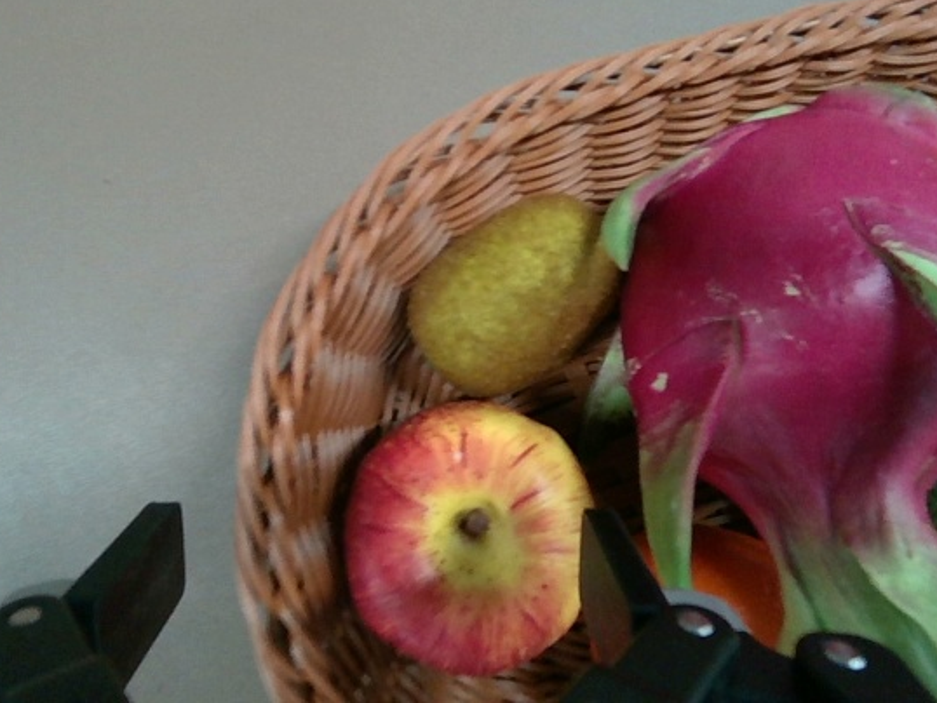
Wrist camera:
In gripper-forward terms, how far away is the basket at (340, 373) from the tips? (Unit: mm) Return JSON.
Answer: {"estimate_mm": 34}
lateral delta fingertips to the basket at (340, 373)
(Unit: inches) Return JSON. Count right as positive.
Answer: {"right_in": -0.6}
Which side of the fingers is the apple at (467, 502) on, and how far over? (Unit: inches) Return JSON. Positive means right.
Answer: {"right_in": 0.8}
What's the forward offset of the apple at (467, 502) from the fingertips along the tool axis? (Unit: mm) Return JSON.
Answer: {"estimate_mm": 7}
